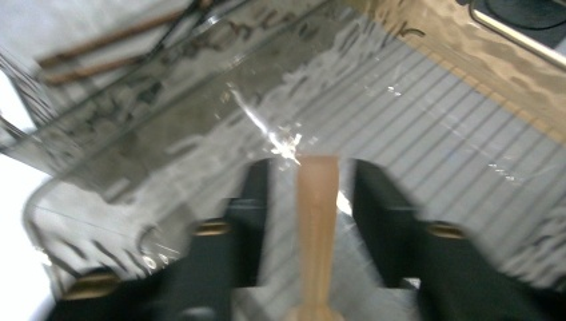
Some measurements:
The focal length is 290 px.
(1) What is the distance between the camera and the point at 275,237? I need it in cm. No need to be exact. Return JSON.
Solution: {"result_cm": 17}
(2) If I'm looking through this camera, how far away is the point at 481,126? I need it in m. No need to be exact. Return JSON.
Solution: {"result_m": 0.19}
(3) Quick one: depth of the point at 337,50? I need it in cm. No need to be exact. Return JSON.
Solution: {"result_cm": 18}
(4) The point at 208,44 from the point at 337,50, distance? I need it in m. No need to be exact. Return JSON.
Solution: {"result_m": 0.08}
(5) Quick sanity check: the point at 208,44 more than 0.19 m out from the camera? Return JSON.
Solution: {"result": false}
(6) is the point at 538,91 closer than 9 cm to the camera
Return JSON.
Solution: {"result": false}
